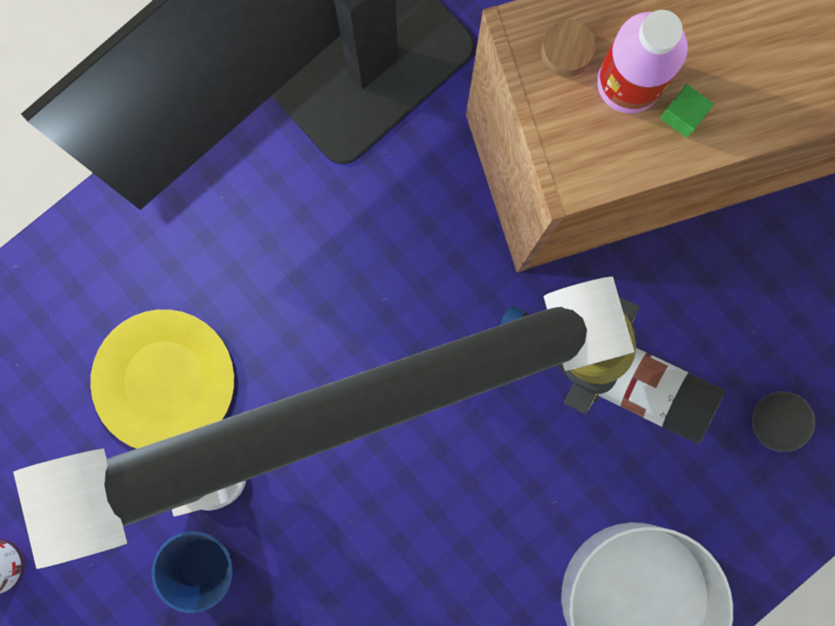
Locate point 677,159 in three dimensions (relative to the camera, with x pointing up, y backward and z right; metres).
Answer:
(0.131, -1.059, 0.222)

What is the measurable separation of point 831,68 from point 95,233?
32.08 inches

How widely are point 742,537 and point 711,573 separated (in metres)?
0.077

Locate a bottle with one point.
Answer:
(642, 61)

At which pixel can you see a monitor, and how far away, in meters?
(233,68), 1.132 meters

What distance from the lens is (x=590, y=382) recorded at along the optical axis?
1123 millimetres

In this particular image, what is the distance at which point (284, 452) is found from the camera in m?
0.855

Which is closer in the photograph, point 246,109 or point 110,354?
point 246,109

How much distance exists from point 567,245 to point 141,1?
1.123 m

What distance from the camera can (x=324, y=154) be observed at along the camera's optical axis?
141.9 cm

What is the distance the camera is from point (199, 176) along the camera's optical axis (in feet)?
4.676

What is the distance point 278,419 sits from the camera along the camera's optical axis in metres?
0.856

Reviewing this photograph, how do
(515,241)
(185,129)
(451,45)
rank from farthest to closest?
1. (451,45)
2. (515,241)
3. (185,129)

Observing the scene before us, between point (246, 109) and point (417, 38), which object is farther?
point (417, 38)

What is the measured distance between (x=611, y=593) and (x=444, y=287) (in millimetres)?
390

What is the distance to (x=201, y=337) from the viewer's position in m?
1.396

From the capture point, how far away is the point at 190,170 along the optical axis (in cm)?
142.6

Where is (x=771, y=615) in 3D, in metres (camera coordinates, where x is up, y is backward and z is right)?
(-0.510, -2.091, 0.596)

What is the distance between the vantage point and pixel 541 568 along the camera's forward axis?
1.386 metres
